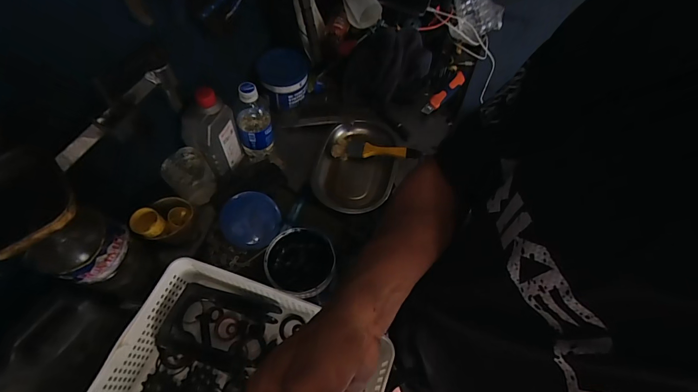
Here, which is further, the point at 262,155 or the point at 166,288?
the point at 262,155

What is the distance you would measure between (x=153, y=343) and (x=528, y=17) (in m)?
1.230

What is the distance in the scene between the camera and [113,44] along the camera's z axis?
1.308ft

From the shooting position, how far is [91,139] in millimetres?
403

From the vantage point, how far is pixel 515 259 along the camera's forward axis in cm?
26.2

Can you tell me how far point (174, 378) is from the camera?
0.488 meters

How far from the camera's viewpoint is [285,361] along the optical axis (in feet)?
0.800

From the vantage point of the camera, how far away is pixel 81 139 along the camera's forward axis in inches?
15.58

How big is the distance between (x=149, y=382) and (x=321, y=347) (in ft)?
1.278

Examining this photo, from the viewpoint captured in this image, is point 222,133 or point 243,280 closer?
point 243,280

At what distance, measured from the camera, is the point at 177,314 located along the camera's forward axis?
485mm

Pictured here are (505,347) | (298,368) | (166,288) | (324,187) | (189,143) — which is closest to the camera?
(298,368)

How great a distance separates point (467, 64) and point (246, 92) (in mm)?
599

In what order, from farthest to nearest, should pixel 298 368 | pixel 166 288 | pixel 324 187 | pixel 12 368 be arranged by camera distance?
1. pixel 324 187
2. pixel 166 288
3. pixel 12 368
4. pixel 298 368

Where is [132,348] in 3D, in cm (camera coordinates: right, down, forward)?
(-28.3, 19.9, 45.9)

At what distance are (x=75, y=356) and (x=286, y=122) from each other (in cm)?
51.3

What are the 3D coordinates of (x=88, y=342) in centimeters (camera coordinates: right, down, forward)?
(-31.5, 17.7, 42.5)

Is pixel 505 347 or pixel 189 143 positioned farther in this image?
pixel 189 143

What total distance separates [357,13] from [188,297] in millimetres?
696

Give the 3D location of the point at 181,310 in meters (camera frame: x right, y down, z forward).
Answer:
(-0.232, 0.159, 0.487)

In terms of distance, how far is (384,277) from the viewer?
30.5cm

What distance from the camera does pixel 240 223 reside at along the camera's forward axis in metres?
0.612

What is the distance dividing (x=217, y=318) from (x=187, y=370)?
0.249ft
